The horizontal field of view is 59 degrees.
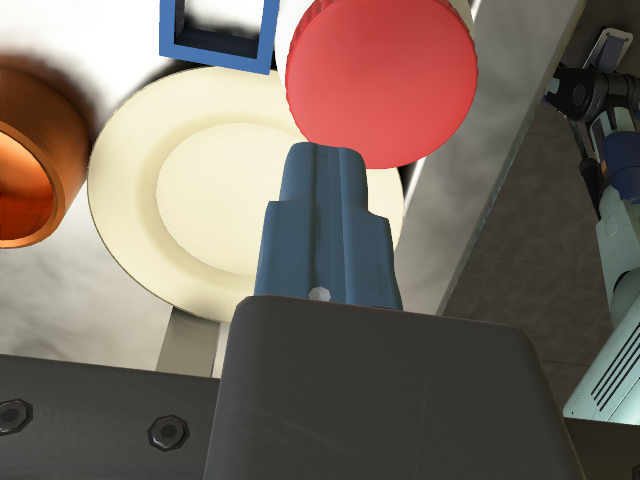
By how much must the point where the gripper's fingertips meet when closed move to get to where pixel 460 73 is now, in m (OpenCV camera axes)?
(0.049, -0.044, 0.040)

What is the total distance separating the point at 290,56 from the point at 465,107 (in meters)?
0.07

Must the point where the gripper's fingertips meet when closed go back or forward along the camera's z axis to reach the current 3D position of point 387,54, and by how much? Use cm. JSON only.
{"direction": "forward", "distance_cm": 3.6}

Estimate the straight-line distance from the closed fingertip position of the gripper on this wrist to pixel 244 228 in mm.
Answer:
271

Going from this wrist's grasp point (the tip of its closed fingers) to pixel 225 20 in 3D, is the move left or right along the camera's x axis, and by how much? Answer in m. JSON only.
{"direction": "left", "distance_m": 0.055}

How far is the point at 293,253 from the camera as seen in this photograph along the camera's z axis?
11.1 cm

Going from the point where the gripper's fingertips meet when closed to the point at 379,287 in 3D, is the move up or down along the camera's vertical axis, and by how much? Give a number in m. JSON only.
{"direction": "down", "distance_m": 0.023}

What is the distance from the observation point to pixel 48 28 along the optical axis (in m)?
0.34

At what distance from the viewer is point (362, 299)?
104mm

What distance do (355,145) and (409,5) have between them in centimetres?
5.3

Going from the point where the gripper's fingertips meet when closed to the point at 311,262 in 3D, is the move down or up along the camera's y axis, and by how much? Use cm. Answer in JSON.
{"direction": "down", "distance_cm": 1.9}

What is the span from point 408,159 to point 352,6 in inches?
2.42

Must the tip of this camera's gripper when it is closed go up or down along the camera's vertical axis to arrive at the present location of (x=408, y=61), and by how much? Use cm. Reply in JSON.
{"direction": "up", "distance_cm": 4.7}

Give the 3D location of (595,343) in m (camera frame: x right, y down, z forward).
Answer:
(0.914, 0.343, 1.884)

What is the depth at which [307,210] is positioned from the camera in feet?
0.40

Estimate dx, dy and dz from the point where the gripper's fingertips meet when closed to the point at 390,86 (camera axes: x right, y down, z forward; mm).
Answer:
(25, -40, 43)

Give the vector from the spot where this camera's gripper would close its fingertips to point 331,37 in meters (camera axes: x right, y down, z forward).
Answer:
(0.004, -0.053, 0.032)

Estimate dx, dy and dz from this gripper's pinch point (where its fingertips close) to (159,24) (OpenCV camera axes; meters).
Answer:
(-0.086, -0.102, 0.149)

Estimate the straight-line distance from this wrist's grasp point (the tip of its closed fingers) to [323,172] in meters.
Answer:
0.02

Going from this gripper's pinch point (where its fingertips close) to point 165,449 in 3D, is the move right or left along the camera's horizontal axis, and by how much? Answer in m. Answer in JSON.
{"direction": "left", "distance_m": 0.017}
